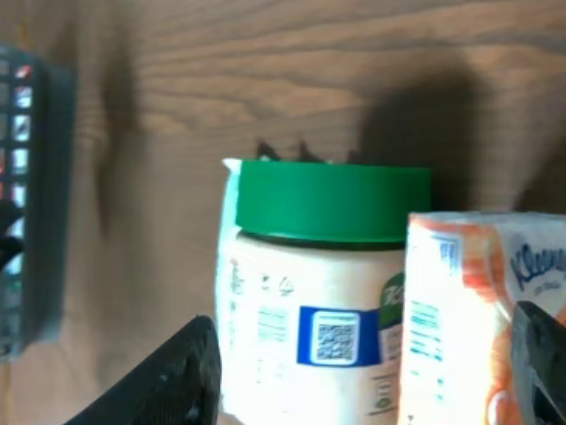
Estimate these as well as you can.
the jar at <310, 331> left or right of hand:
left
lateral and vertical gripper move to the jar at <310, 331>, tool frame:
1.2 centimeters left, then 3.0 centimeters down
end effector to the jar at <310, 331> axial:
3.8 centimeters
